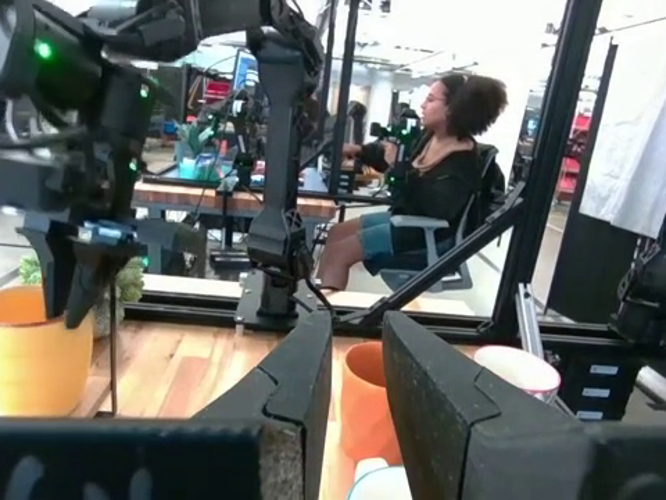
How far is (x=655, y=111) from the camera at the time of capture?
2.373 m

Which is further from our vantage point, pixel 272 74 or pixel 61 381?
pixel 272 74

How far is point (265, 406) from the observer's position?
0.202 feet

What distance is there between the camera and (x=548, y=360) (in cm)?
72.9

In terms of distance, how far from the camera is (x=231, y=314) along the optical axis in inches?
27.06

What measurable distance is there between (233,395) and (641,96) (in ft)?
10.084

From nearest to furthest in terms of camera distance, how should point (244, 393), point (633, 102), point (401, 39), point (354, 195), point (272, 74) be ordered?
point (244, 393)
point (272, 74)
point (354, 195)
point (633, 102)
point (401, 39)

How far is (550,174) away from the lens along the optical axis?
65.6 cm

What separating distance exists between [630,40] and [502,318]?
8.917ft

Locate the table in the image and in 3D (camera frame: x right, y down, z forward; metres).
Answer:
(188, 364), at (-0.187, 0.148, 0.573)

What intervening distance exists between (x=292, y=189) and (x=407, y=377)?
555 mm

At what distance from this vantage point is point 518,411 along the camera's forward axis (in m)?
0.062

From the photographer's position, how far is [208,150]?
204.4 cm

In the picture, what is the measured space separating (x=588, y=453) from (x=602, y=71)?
11.160 feet

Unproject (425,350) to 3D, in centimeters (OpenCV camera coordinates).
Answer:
(1.7, 1.9, 8.3)

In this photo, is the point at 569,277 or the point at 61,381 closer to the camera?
the point at 61,381

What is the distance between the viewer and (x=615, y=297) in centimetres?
247.4

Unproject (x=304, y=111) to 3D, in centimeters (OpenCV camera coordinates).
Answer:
(-3.8, -18.3, 59.7)
